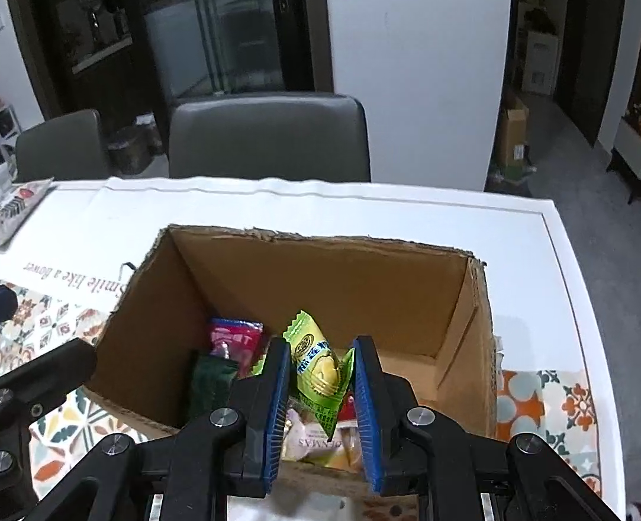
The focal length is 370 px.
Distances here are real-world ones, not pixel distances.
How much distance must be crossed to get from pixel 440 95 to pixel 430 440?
125.7 centimetres

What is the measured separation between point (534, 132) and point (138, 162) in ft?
8.707

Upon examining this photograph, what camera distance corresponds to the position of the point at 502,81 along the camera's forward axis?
1012mm

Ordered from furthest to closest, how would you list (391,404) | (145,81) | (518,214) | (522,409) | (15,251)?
(145,81), (15,251), (518,214), (522,409), (391,404)

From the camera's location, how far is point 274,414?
0.271 ft

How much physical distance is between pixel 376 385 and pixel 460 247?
385mm

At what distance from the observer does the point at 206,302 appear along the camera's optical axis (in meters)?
0.328

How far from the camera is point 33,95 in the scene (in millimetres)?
1321

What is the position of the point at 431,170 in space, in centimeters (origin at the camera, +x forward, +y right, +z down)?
(133.4, 42.7, -34.4)

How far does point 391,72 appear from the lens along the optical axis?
1.087 m

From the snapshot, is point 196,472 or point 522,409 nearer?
point 196,472

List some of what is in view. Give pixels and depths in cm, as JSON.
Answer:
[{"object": "box", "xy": [344, 269], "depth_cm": 25.4}]

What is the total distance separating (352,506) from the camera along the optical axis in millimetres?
245

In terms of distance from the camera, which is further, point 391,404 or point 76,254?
point 76,254

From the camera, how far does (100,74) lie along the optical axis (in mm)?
1720

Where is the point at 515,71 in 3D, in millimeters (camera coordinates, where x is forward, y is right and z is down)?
(2666, 1787, -1715)

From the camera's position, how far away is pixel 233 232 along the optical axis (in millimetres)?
254

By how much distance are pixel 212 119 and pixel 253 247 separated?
432 mm
